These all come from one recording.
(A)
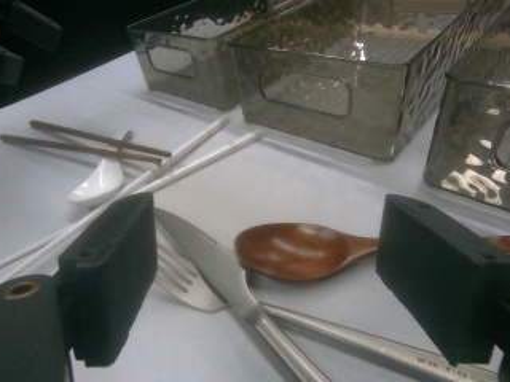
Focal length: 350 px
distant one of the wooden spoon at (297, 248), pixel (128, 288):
wooden spoon at (297, 248)
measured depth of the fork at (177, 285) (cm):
20.4
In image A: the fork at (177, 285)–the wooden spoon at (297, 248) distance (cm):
7.4
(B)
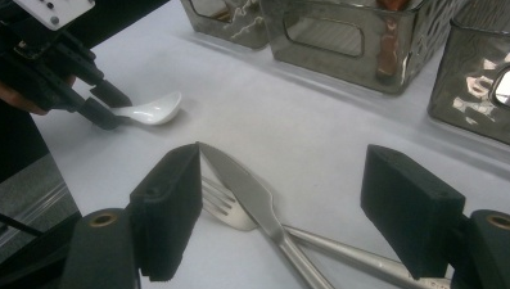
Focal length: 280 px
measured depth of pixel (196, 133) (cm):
27.9
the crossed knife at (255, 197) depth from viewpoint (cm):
20.4
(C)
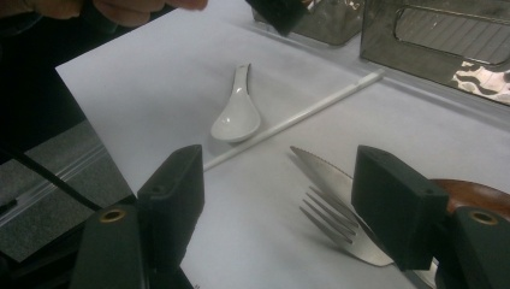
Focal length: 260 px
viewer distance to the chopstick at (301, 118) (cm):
23.6
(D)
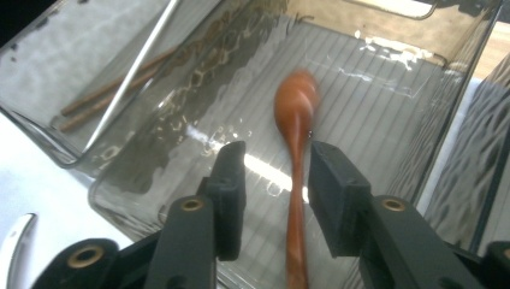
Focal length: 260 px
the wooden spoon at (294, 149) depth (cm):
21.0
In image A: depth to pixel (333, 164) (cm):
27.5
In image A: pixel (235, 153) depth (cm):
30.6
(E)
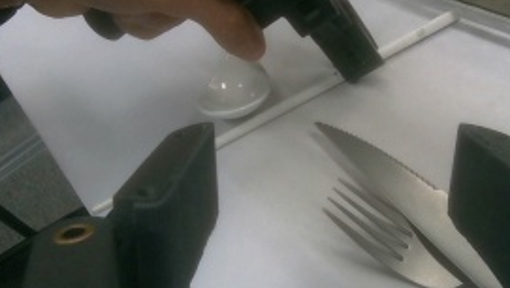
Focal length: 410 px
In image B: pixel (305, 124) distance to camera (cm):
24.9
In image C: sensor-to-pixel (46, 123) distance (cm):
114.7
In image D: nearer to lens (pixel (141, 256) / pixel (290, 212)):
pixel (141, 256)
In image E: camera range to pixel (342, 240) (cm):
18.2
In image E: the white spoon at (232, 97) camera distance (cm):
24.1
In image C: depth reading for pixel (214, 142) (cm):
23.7
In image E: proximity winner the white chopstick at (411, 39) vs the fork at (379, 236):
fork
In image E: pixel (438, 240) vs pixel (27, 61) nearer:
pixel (438, 240)
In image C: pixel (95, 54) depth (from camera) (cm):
39.4
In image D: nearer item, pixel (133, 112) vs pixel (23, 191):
pixel (133, 112)
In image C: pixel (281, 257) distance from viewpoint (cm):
16.4
